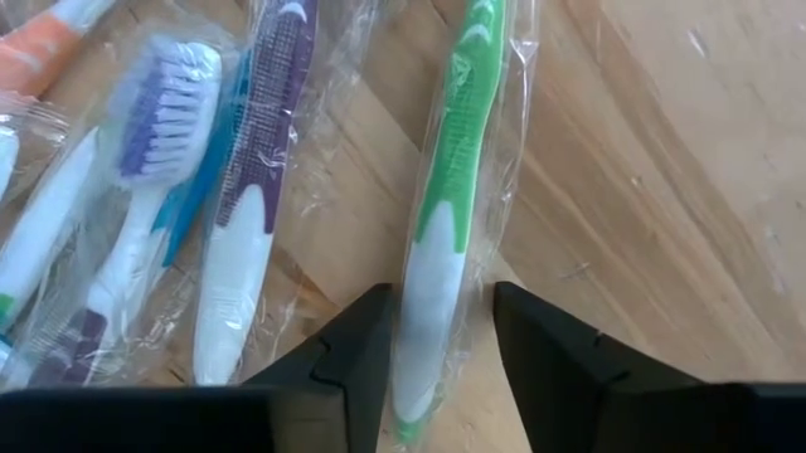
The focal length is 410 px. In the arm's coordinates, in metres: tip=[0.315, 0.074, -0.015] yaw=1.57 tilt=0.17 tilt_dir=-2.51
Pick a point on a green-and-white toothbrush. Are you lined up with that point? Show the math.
Green-and-white toothbrush: pixel (445, 214)
Spot straight below the gripper: (451, 295)
Offset right in the picture ≈ -0.002 m
Offset up in the picture ≈ 0.026 m
Picture right, in the arm's axes = (cos(yaw), sin(yaw)) = (cos(1.57), sin(1.57)) = (0.001, 1.000)
Picture up, in the arm's axes = (-sin(yaw), cos(yaw)) = (-1.000, 0.001)
Move = offset right * picture right + offset up * picture up = -0.002 * (0.001, 1.000) + 0.026 * (-1.000, 0.001) = (-0.026, -0.002) m
New position = tip + move = (0.315, 0.074) + (-0.026, -0.002) = (0.289, 0.072) m
Length of the move = sqrt((-0.026)^2 + (-0.002)^2) = 0.026 m
Lined up (within 0.02 m)? 0.026 >= 0.02, so no
